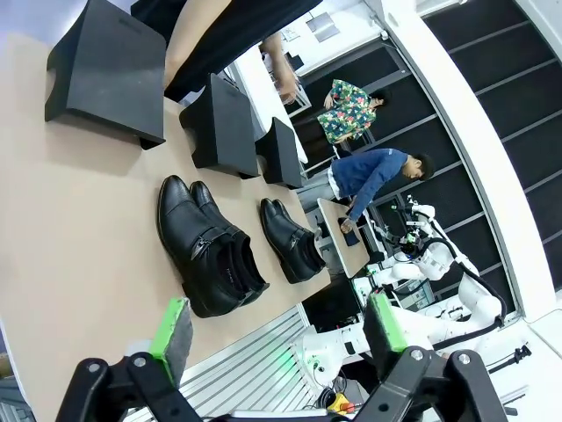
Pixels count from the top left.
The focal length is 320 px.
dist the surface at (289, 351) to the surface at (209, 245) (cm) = 66.5
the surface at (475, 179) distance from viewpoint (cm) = 411.7
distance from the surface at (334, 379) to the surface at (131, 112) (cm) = 108.6
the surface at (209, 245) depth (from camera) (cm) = 51.1
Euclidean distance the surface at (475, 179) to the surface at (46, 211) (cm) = 498.8
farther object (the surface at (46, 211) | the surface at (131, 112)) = surface at (131, 112)
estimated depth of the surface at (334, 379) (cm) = 107.6
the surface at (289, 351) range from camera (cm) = 101.5
